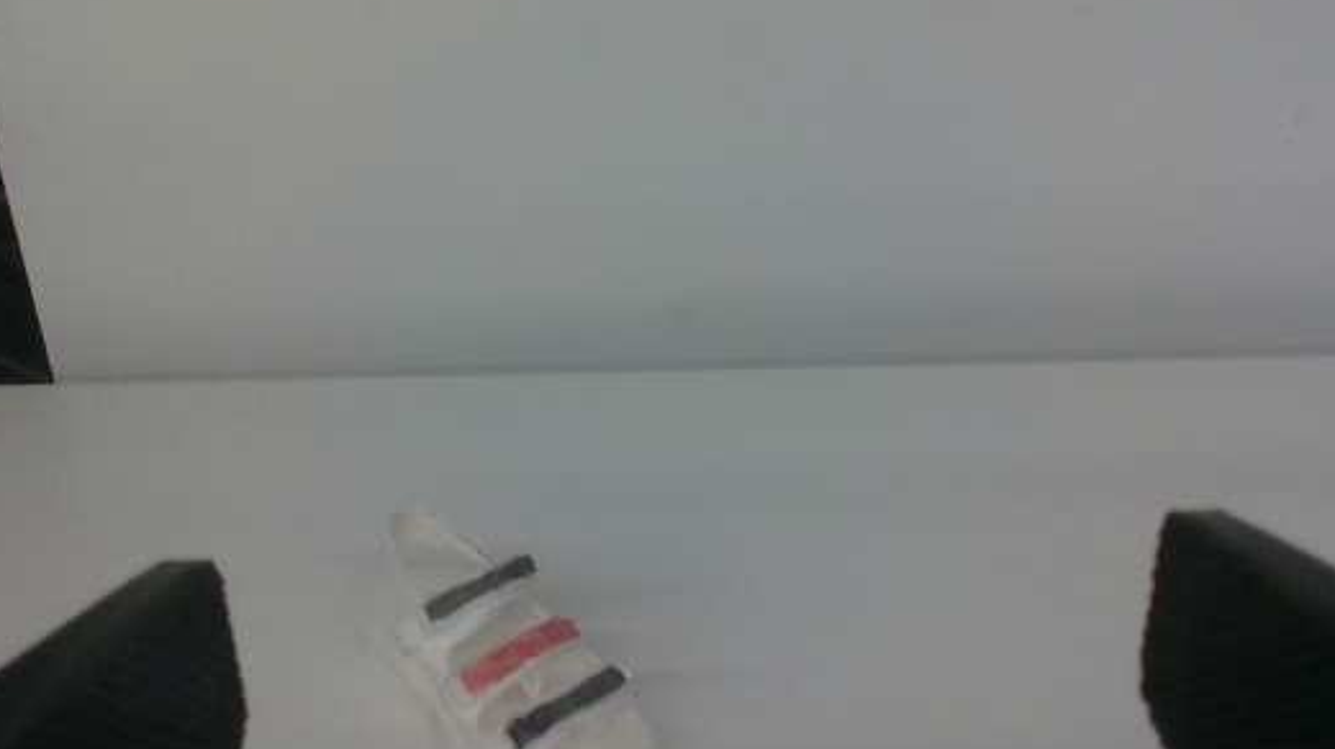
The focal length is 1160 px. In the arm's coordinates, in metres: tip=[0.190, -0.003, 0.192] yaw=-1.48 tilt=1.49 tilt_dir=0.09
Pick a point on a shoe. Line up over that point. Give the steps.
Shoe: pixel (514, 673)
Going straight down, the gripper lands: below the picture
Error right in the picture ≈ -0.037 m
Error up in the picture ≈ 0.162 m
Picture right, in the arm's axes = (cos(yaw), sin(yaw)) = (cos(-1.48), sin(-1.48)) = (0.091, -0.996)
Picture up, in the arm's axes = (-sin(yaw), cos(yaw)) = (0.996, 0.091)
Move = error right × picture right + error up × picture up = -0.037 × (0.091, -0.996) + 0.162 × (0.996, 0.091) = (0.158, 0.052) m
New position = tip + move = (0.190, -0.003) + (0.158, 0.052) = (0.348, 0.049) m
Length of the move = √(0.158² + 0.052²) = 0.166 m
Already lined up (within 0.02 m)? 0.166 ≥ 0.02, so no
